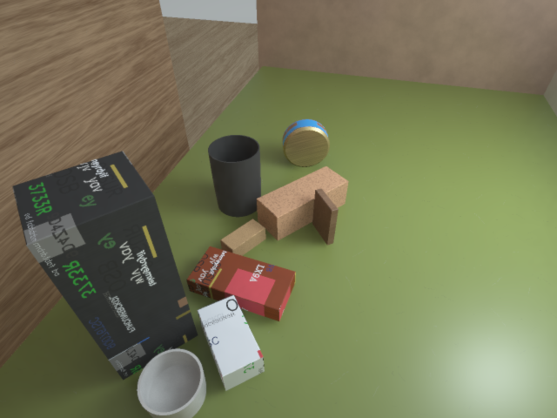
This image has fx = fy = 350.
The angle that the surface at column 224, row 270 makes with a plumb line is 90 deg.
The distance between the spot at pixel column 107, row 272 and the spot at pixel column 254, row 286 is 19.1 cm.
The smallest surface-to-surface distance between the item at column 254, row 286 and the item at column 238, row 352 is 0.5 cm.
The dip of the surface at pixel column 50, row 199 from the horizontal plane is 0 deg.
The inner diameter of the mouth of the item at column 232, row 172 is 7.2 cm.
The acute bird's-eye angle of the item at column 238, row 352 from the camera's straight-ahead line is 27 deg.
